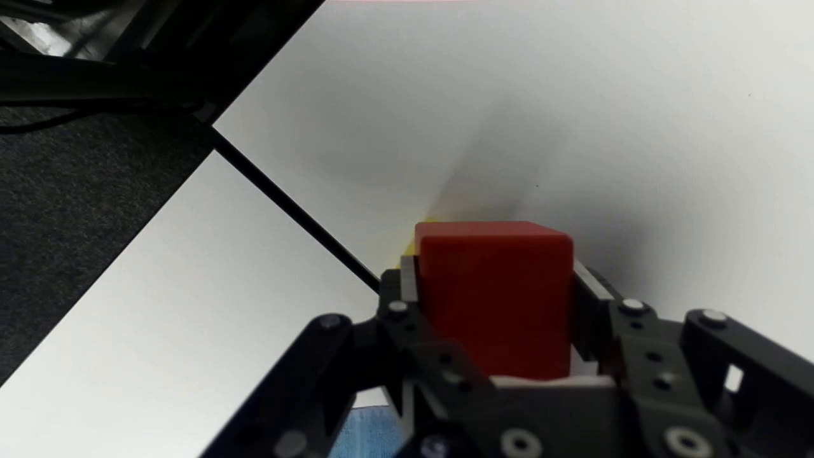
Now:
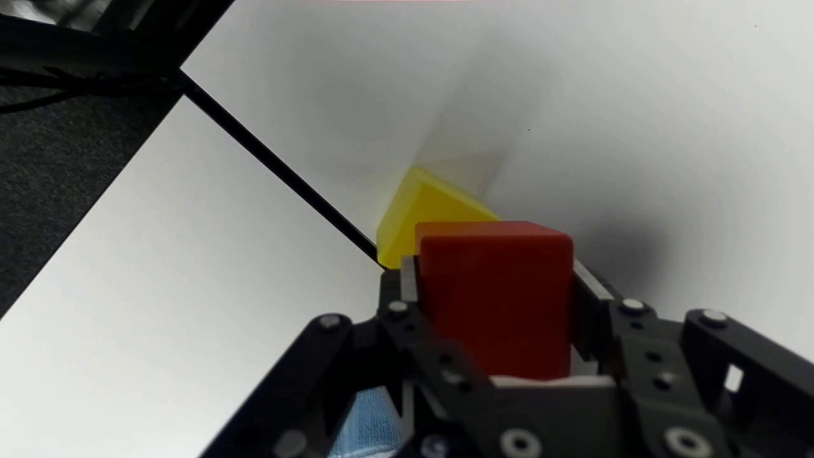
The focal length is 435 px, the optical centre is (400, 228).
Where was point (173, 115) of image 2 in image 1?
[204, 167]
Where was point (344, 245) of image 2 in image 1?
[361, 288]
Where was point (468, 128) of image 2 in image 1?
[481, 181]
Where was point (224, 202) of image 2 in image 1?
[248, 247]
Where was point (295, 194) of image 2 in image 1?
[315, 241]
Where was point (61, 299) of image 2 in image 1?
[88, 335]
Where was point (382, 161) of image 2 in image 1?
[399, 211]
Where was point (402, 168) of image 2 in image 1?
[417, 218]
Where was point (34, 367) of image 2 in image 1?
[59, 399]
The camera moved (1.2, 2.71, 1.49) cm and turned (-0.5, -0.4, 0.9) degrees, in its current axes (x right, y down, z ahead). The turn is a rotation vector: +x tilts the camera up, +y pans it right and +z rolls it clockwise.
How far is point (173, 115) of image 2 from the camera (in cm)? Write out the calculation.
Match in image 1: (204, 167)
Lens distortion: small
Corrected for the turn = (204, 167) rotated by (0.5, 0.4, -0.9) degrees = (206, 166)
Disparity in y = 166 - 115 = 51 px
Pixels from centre = 166 - 228 = -62 px
Depth = (focal length · move down - pixels from centre · move ahead) / disparity = (435 · 2.71 - (-62) · 1.49) / 51 = (1178.85 - (-92.38)) / 51 = 1271.23 / 51 = 24.9 cm
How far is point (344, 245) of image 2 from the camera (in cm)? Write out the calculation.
Match in image 1: (361, 288)
Lens distortion: small
Corrected for the turn = (361, 288) rotated by (0.5, 0.4, -0.9) degrees = (365, 285)
Disparity in y = 285 - 245 = 40 px
Pixels from centre = 285 - 228 = 57 px
Depth = (focal length · move down - pixels from centre · move ahead) / disparity = (435 · 2.71 - 57 · 1.49) / 40 = (1178.85 - 84.93) / 40 = 1093.92 / 40 = 27.3 cm
